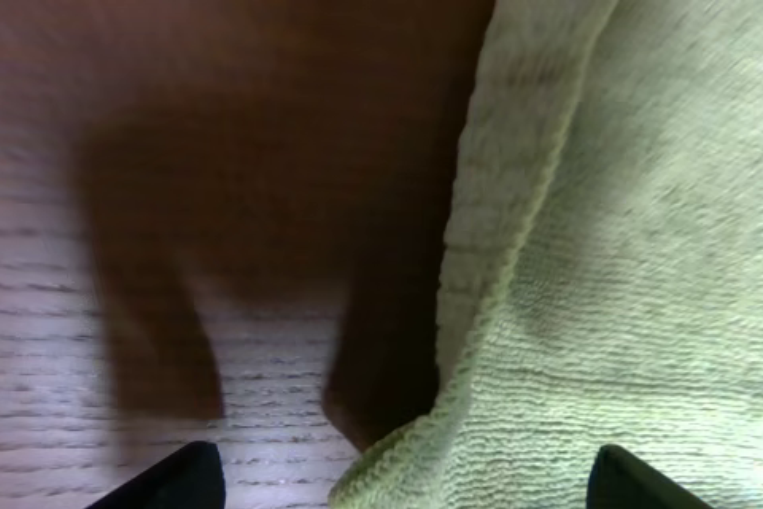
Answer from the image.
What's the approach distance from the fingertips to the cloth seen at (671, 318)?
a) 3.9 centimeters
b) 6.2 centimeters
a) 3.9 centimeters
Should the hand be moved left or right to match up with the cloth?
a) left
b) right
b) right
